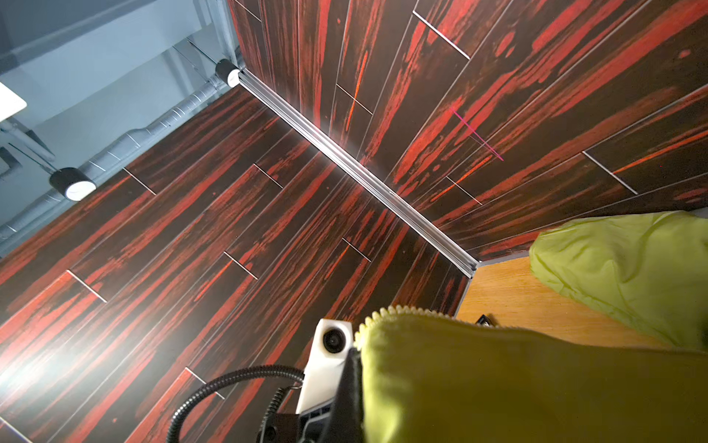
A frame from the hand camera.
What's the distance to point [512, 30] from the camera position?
Somewhere near 33.2cm.
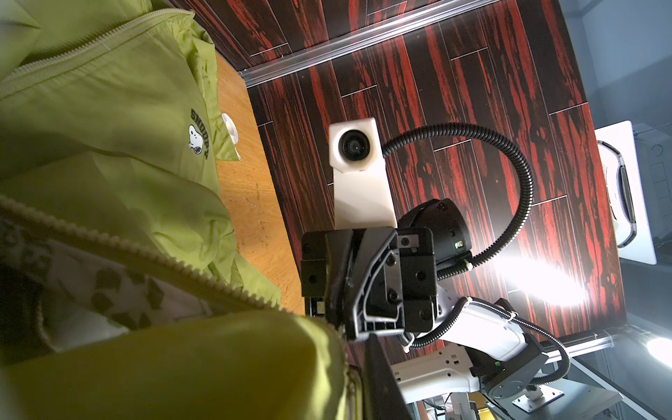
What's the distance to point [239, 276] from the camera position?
Somewhere near 33.4cm.
